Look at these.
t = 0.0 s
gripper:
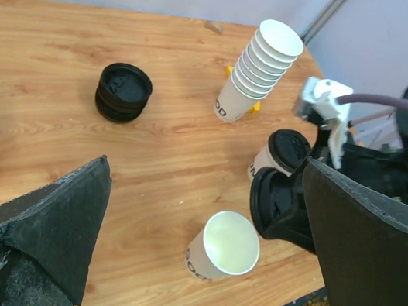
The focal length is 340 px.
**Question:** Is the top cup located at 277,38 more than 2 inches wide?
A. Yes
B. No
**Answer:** A. Yes

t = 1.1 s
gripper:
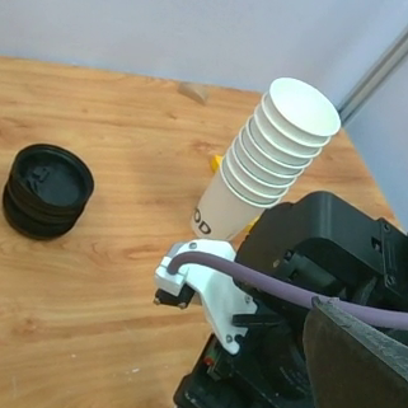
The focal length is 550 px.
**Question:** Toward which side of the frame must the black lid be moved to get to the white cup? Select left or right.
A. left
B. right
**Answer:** B. right

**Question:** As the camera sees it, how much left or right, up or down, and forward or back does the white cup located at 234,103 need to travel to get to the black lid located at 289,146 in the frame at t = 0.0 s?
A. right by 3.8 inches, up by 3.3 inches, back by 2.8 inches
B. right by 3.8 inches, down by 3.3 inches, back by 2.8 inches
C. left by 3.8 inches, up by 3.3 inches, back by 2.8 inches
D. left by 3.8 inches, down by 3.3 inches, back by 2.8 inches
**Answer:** B. right by 3.8 inches, down by 3.3 inches, back by 2.8 inches

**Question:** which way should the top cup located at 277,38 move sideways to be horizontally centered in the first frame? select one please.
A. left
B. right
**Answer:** A. left

